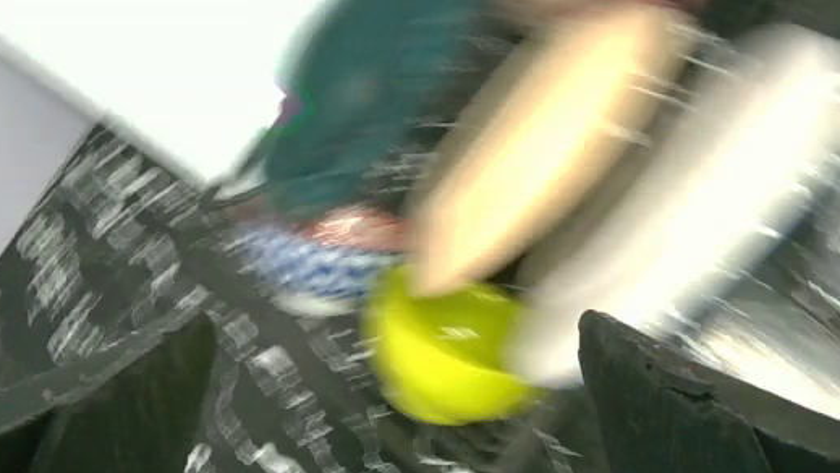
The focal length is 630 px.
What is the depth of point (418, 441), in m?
0.435
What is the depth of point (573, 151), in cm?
25.9
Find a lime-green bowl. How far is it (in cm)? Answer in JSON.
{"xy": [437, 345], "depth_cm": 31.5}
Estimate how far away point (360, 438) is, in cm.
45.1
